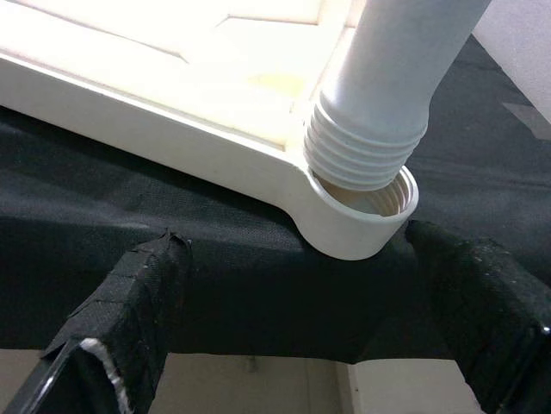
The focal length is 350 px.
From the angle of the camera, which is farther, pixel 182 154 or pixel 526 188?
pixel 526 188

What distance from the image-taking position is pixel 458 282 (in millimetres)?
81

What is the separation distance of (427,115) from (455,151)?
0.524ft

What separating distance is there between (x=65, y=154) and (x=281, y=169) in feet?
0.41

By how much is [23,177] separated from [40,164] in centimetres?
1.2

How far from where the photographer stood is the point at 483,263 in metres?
0.08

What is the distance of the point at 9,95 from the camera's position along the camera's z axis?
8.02 inches

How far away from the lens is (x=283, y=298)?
19.4 centimetres

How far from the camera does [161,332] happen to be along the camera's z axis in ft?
0.26

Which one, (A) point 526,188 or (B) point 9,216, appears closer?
(B) point 9,216

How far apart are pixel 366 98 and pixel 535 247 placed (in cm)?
16.6

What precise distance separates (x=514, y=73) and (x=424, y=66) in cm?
39.2

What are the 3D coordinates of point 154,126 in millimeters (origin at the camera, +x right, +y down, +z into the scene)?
(-67, -44, 185)

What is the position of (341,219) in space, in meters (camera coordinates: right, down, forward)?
(0.028, 0.005, 0.162)

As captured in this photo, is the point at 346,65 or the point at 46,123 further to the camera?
the point at 46,123

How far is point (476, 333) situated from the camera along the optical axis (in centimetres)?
7.4

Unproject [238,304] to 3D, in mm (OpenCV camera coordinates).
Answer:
(-23, 53, 194)

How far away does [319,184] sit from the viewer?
168mm

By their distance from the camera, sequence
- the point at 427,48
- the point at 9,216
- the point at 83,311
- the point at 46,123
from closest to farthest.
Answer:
the point at 83,311, the point at 427,48, the point at 9,216, the point at 46,123

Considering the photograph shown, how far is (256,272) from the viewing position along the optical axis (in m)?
0.18

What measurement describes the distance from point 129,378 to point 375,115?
0.12 metres

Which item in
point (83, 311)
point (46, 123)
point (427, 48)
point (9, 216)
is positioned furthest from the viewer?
point (46, 123)

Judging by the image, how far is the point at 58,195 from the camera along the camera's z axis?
0.582 feet
